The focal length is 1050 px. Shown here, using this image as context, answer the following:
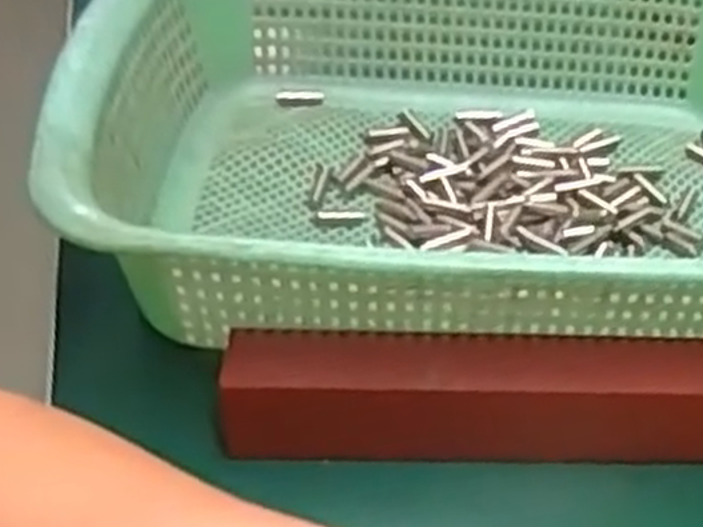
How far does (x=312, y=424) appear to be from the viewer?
0.352 meters

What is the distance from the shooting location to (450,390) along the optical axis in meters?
0.336

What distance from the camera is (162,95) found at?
1.487 feet

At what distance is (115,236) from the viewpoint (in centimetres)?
32.0

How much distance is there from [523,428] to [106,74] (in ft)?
0.641

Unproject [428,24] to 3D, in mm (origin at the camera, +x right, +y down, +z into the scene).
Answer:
(38, -112, 493)

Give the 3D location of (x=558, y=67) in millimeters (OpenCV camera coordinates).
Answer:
(100, -95, 497)

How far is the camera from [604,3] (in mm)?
478

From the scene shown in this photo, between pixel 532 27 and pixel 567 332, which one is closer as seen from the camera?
pixel 567 332

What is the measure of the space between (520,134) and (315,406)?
19.7 centimetres

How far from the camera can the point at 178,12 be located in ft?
1.511

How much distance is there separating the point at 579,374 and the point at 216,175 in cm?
19.5

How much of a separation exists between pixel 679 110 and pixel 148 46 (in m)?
0.244

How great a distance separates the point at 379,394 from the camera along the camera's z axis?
0.337 m

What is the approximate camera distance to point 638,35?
0.483 metres

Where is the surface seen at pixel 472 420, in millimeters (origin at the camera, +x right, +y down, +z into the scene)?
(41, 52, 345)

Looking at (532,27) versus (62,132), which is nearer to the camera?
(62,132)

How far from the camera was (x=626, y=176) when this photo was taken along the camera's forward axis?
1.509ft

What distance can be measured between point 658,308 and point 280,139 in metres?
0.205

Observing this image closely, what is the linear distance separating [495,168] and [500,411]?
0.152m
